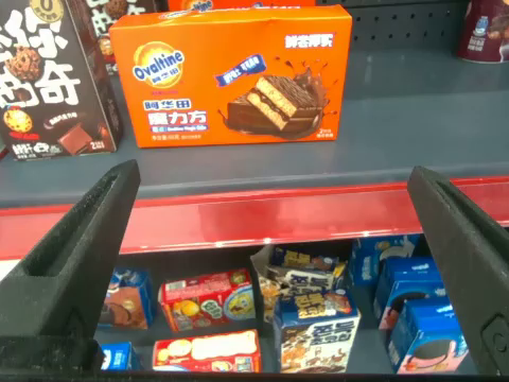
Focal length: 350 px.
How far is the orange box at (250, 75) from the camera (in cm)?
25.9
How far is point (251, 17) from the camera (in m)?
0.239
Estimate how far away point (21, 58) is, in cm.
24.2
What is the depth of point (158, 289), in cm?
56.8
